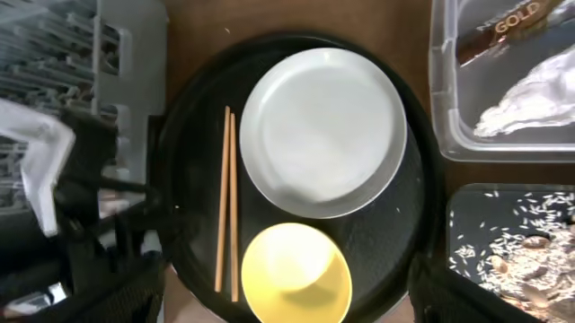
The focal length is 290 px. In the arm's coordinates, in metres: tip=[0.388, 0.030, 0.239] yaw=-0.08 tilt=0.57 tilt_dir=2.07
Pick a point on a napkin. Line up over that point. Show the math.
Napkin: at (530, 90)
Spot straight below the gripper: (358, 202)
Offset right in the picture ~ 0.145 m
Offset up in the picture ~ 0.102 m
Picture right, in the arm's axes = (cos(yaw), sin(yaw)) = (cos(-0.08), sin(-0.08)) = (0.997, -0.080)
Picture up, in the arm's axes = (-sin(yaw), cos(yaw)) = (0.080, 0.997)
Move = offset right * picture right + offset up * picture up = 0.145 * (0.997, -0.080) + 0.102 * (0.080, 0.997) = (0.153, 0.090) m
New position = tip + move = (0.388, 0.030) + (0.153, 0.090) = (0.541, 0.120) m
Length of the move = sqrt(0.153**2 + 0.090**2) = 0.178 m
Lined up before the move (within 0.02 m)? 0.178 >= 0.02, so no
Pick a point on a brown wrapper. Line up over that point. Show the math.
Brown wrapper: at (503, 31)
Spot straight below the gripper: (358, 202)
Offset right in the picture ~ 0.125 m
Offset up in the picture ~ 0.151 m
Picture right, in the arm's axes = (cos(yaw), sin(yaw)) = (cos(-0.08), sin(-0.08)) = (0.997, -0.080)
Picture up, in the arm's axes = (-sin(yaw), cos(yaw)) = (0.080, 0.997)
Move = offset right * picture right + offset up * picture up = 0.125 * (0.997, -0.080) + 0.151 * (0.080, 0.997) = (0.137, 0.141) m
New position = tip + move = (0.388, 0.030) + (0.137, 0.141) = (0.525, 0.171) m
Length of the move = sqrt(0.137**2 + 0.141**2) = 0.197 m
Lined up before the move (within 0.02 m)? 0.197 >= 0.02, so no
